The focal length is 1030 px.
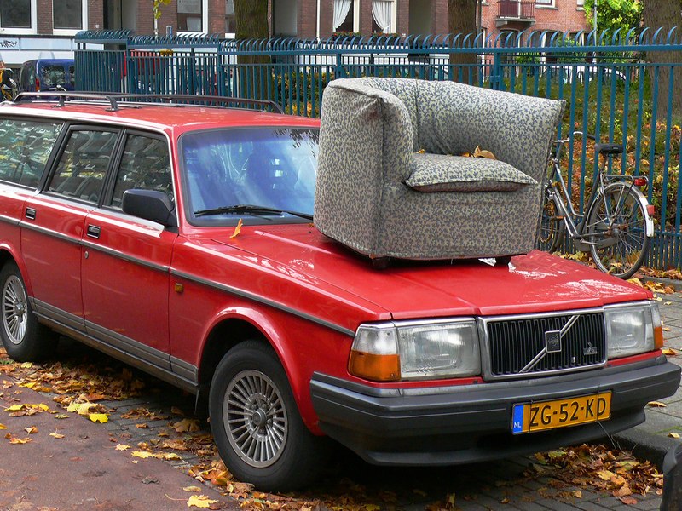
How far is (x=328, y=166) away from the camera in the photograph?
5043mm

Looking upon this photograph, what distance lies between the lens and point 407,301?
4.27 meters

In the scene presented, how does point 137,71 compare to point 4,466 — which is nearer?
point 4,466

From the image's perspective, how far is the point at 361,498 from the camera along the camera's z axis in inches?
187

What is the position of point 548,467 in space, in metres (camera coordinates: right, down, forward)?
(1.06, 1.08, 5.22)

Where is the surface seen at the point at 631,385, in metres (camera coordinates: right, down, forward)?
(1.30, 0.58, 4.58)

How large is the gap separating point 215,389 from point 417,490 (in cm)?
108

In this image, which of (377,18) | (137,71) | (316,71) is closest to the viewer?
(316,71)

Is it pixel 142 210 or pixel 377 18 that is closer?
pixel 142 210

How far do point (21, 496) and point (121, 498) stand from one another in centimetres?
45

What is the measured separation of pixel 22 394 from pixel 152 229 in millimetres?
1594

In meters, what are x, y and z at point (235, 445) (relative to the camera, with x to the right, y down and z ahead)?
(-0.49, 0.89, 4.82)

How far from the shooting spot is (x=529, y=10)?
5891 centimetres

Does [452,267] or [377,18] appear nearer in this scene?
[452,267]

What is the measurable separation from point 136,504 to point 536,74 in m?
6.86

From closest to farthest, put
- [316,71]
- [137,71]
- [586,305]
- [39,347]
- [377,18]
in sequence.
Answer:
[586,305]
[39,347]
[316,71]
[137,71]
[377,18]

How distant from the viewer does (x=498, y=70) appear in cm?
1041

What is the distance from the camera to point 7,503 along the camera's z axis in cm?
455

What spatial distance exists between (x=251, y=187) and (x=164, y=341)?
0.96m

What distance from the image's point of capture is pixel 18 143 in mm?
7234

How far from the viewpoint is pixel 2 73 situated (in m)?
32.2

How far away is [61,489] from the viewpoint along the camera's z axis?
4.74m

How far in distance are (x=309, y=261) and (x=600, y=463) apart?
1844 millimetres
